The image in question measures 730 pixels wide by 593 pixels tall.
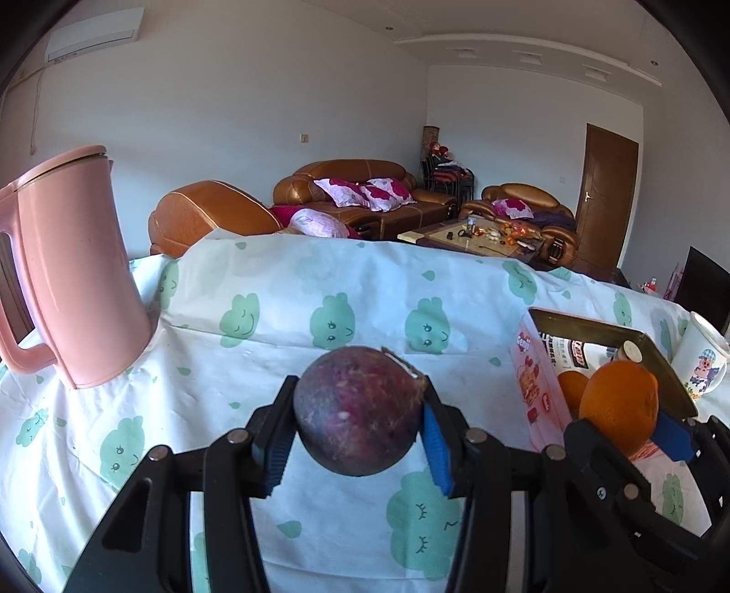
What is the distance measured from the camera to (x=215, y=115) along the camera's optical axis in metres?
1.639

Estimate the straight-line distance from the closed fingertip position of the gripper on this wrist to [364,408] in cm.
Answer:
4.7

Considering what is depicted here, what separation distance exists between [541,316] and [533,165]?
14.181 ft

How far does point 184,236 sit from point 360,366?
54.80 inches

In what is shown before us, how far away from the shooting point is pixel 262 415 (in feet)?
0.284

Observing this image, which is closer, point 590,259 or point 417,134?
point 590,259

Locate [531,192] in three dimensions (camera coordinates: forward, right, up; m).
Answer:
(3.039, 2.407, 1.644)

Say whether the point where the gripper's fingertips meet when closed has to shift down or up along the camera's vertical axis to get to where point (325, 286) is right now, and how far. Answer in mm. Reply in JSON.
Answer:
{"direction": "up", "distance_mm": 61}

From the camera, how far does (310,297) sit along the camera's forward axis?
27.8 centimetres

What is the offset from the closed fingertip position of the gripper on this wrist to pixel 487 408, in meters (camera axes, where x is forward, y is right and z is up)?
(0.064, 0.103, -0.041)

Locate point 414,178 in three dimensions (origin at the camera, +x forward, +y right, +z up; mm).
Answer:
(3605, 821, 1911)

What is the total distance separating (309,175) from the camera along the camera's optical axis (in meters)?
2.382

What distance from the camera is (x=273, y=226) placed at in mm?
1085

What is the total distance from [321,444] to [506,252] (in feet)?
5.871

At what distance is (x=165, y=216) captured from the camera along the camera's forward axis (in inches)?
46.93

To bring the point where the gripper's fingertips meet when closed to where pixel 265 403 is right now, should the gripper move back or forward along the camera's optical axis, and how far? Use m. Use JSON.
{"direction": "forward", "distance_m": 0.065}

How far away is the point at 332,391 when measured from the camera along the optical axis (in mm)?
86

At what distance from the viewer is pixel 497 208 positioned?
3.023 metres

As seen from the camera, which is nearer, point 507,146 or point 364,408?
point 364,408

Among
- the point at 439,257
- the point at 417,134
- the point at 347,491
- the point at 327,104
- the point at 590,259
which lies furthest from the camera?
the point at 417,134

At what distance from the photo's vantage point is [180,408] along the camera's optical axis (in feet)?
0.570

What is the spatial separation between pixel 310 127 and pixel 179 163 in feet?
4.575

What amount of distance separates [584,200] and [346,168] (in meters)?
3.439

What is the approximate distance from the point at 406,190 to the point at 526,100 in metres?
2.625

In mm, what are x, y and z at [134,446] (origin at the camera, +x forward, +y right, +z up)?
(136, -160, -97)

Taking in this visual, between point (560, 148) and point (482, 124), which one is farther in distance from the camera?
point (482, 124)

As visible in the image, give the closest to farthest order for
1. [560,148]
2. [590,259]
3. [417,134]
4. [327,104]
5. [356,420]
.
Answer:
[356,420], [327,104], [560,148], [590,259], [417,134]
